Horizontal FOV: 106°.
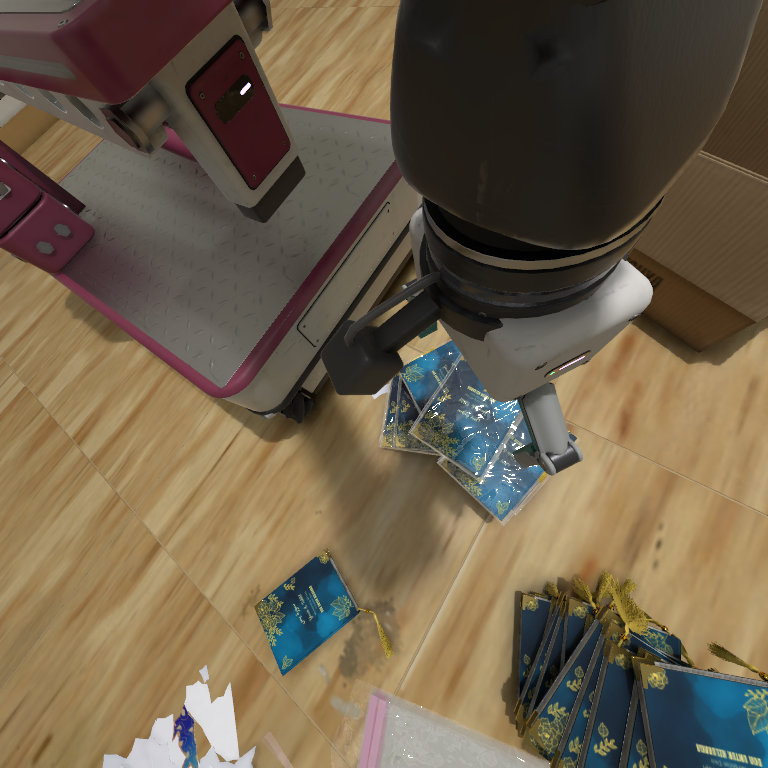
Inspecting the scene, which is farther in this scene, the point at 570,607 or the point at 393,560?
the point at 393,560

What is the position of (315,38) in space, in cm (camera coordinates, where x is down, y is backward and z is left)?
(-136.9, -113.6, 27.1)

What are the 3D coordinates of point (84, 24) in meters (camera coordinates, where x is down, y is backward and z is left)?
(-0.150, -0.120, 0.125)

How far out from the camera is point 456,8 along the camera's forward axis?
0.140 feet

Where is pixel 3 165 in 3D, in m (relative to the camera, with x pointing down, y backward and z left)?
(-0.337, -0.442, 0.587)

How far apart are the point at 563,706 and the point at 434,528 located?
22.8 cm

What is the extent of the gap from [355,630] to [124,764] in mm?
434

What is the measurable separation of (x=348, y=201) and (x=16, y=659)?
1058 mm

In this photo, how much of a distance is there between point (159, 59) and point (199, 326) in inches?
12.87

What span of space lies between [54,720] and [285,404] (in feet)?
2.312

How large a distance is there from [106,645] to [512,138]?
892mm

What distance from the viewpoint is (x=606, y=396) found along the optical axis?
0.490m

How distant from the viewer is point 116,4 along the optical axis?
0.406ft

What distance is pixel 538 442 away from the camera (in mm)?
155

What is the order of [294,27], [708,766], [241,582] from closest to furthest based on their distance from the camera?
[708,766], [241,582], [294,27]

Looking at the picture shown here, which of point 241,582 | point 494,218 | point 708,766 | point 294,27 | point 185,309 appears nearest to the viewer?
point 494,218

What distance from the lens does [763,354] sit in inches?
18.16

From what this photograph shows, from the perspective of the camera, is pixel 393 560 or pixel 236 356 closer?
pixel 236 356

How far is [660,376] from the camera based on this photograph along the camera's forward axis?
48.2 centimetres

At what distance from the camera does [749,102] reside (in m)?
0.454

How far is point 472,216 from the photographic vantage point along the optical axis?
0.217 feet

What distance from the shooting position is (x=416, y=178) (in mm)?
70

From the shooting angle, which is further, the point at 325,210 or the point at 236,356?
the point at 325,210
